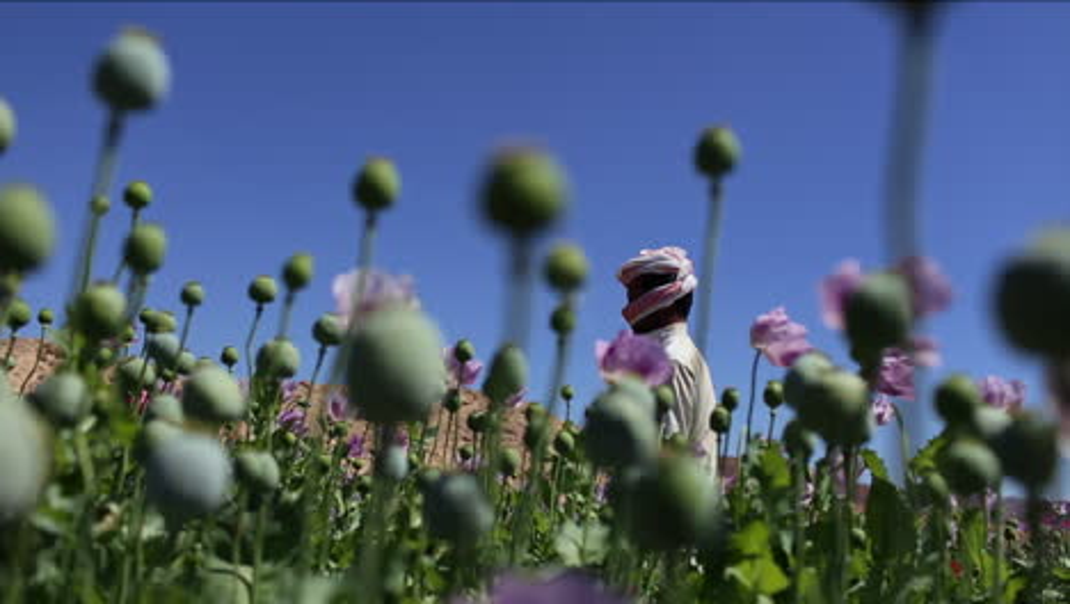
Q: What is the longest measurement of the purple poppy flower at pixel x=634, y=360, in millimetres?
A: About 90 millimetres, I think.
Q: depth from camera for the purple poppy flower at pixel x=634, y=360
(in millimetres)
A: Looks like 1857 millimetres.
